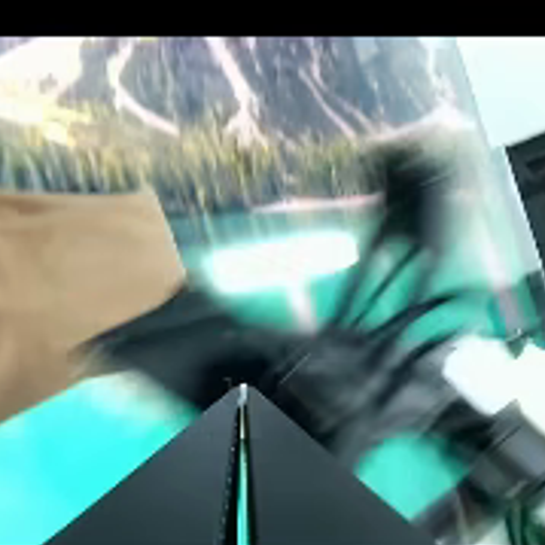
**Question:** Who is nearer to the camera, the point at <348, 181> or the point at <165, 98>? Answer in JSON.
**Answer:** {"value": "point at <165, 98>"}

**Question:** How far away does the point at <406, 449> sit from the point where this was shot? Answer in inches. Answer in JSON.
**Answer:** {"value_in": 32.8}

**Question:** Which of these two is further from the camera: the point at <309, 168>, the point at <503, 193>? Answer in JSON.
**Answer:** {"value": "point at <503, 193>"}

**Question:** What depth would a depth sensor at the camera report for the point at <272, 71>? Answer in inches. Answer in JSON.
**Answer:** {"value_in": 32.8}

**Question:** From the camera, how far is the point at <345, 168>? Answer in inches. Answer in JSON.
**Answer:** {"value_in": 34.7}

